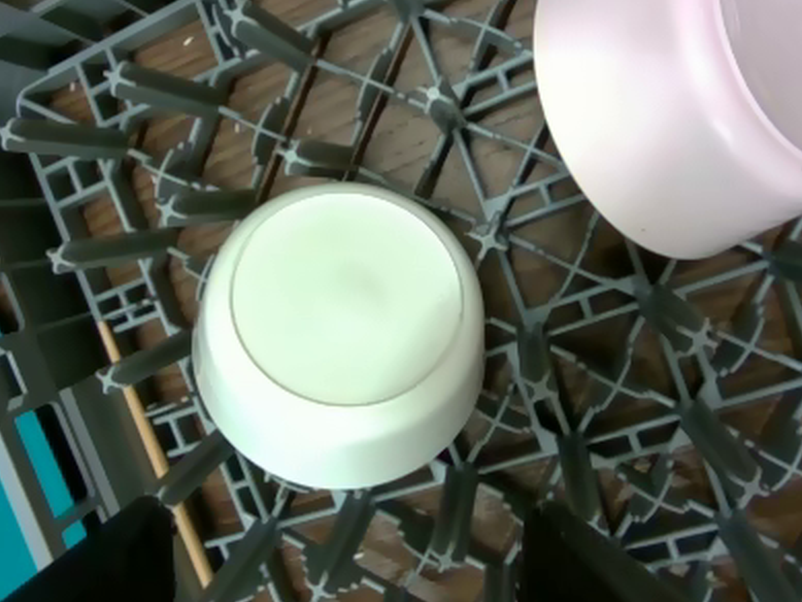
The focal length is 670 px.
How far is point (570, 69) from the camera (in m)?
0.194
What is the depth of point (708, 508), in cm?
29.2
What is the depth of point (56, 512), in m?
0.388
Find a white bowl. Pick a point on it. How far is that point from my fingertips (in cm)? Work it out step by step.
Where the fingertips would meet: pixel (343, 535), depth ≈ 9.5 cm
White bowl: pixel (339, 330), depth ≈ 22.6 cm
Forward = object depth - fingertip depth = 22.6 - 9.5 = 13.1 cm
Right of the fingertips ≈ -0.2 cm
Down from the fingertips ≈ -2.1 cm
Distance = √(forward² + right² + down²) = √(13.1² + (-0.2)² + (-2.1)²) = 13.3 cm
